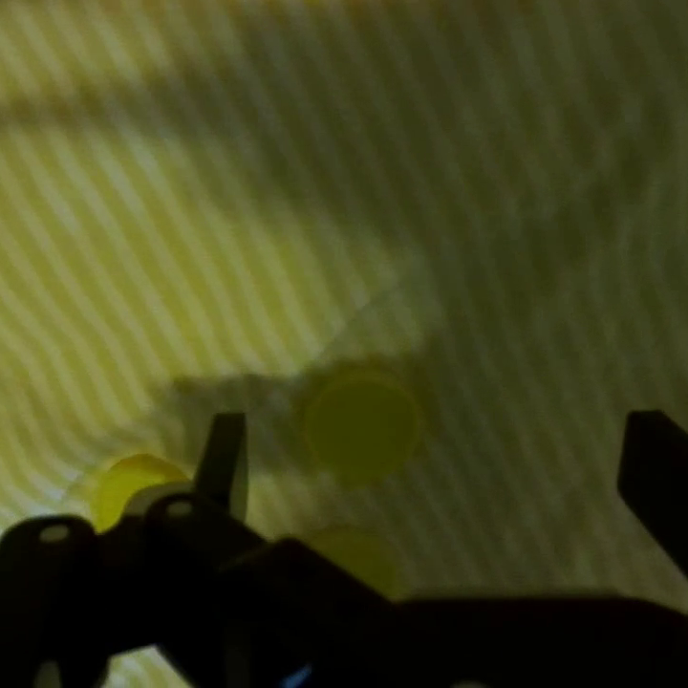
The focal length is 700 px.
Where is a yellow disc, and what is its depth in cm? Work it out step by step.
Pixel: (363, 420)
Edges: (315, 459), (407, 393)
Span in the image = √((407 - 315)² + (459 - 393)²) = 113 px
Physical span ≈ 3.1 cm
Depth = focal length · physical span / span in the image = 700 · 3.1 / 113 = 19.2 cm
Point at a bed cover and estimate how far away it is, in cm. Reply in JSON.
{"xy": [74, 268], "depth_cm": 17.8}
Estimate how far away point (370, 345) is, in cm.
18.2
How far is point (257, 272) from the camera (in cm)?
17.6
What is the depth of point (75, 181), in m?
0.17
